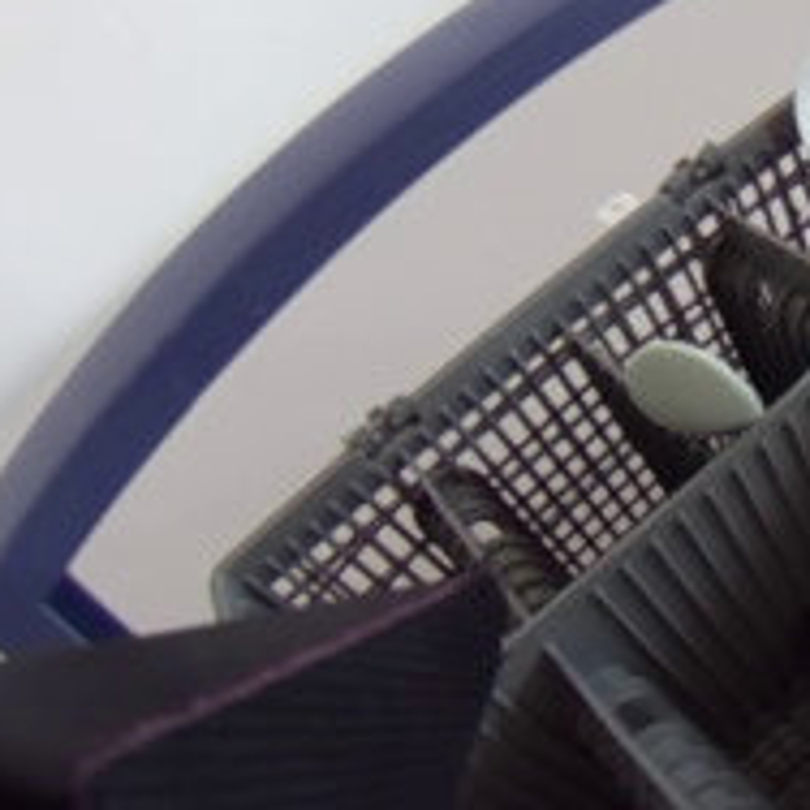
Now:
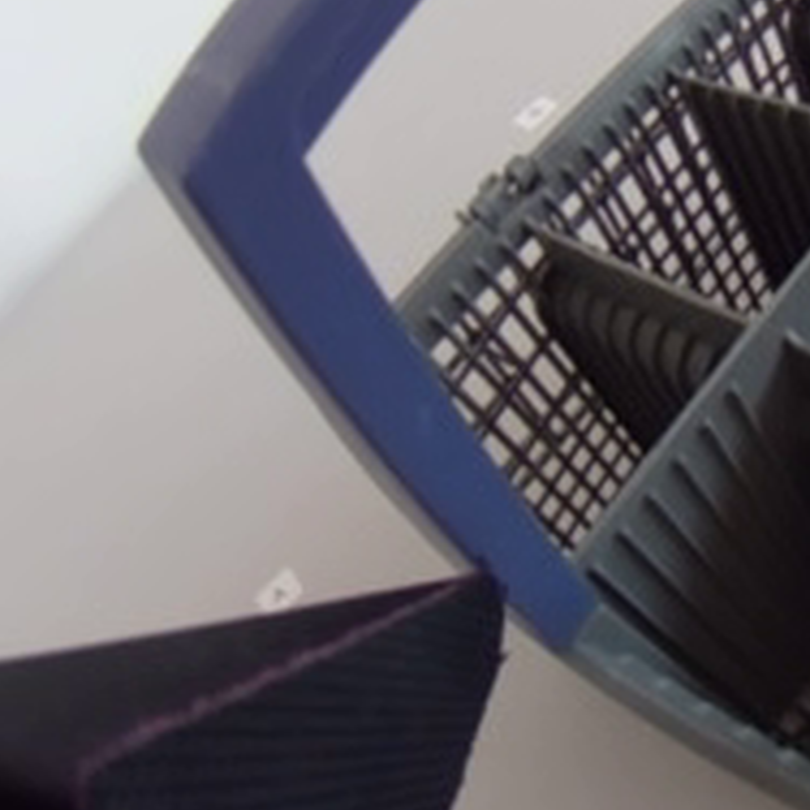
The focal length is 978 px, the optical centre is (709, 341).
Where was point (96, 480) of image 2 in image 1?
[159, 521]
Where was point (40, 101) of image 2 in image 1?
[120, 133]
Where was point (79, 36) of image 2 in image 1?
[163, 73]
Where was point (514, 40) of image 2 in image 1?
[597, 125]
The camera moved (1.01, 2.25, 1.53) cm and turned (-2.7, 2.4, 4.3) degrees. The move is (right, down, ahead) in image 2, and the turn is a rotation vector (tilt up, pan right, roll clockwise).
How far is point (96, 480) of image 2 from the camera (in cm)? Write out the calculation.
In image 1: (159, 521)
Lens distortion: too large to triangulate
Estimated depth ~ 38.6 cm
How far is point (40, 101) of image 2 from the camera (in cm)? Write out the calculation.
In image 1: (120, 133)
Lens distortion: too large to triangulate
Estimated depth ~ 49.5 cm
